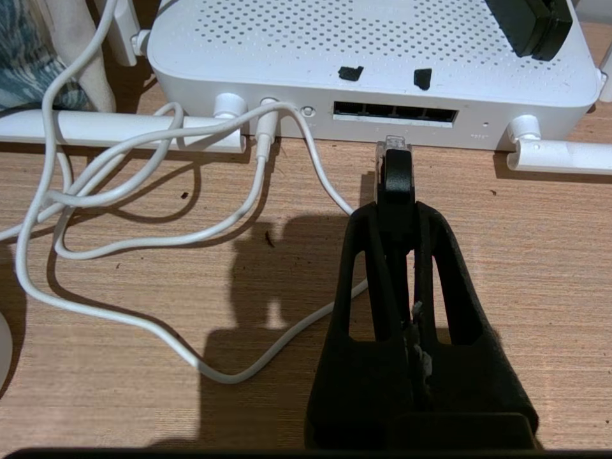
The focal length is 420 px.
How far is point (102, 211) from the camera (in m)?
0.174
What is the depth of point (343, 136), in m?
0.195
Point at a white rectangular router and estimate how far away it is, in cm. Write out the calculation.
Location: (258, 50)
Edges: (156, 74), (601, 74)
Span in pixels = 601 - 156 = 445 px
True span ≈ 19.4 cm
Depth = focal length × true span / span in pixels = 420 × 19.4 / 445 = 18.3 cm
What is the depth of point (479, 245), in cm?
18.2
